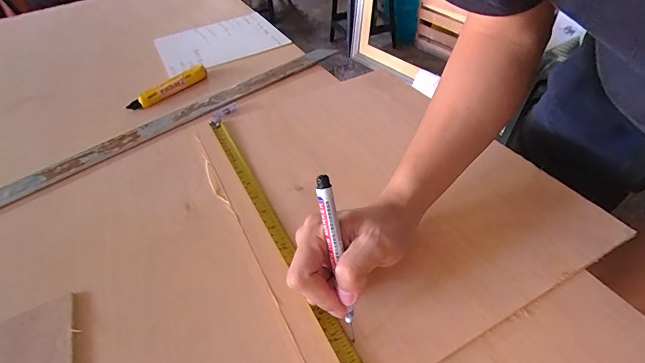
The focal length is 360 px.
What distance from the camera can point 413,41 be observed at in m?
2.257

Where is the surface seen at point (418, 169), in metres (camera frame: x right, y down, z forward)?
(0.085, -0.011, 0.317)

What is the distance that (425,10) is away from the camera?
2.200 metres

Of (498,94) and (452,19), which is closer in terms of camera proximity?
(498,94)

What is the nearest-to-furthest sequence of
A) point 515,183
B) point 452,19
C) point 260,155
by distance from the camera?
point 515,183, point 260,155, point 452,19

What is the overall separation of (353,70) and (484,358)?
6.781ft

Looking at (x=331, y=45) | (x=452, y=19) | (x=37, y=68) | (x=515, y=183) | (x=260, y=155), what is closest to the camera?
(x=515, y=183)

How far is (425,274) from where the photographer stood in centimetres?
31.5

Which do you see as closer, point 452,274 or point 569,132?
point 452,274

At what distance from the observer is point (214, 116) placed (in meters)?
0.537

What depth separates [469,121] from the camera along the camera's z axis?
13.13 inches

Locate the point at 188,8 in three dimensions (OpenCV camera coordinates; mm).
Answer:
(-402, -517, 1072)

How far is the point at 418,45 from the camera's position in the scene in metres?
2.261

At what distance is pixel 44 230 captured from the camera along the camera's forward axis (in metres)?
0.402

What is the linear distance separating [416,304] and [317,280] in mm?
100

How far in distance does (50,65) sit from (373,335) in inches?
41.49

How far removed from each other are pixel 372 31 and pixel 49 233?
212.0 cm

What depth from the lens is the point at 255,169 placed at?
437 mm

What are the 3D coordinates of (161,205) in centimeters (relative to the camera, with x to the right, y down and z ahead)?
(-18.5, 2.7, 41.2)

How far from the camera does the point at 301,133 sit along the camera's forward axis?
0.488 m

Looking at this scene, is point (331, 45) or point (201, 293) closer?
point (201, 293)

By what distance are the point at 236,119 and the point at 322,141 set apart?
0.467ft

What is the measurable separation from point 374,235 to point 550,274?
0.572 feet
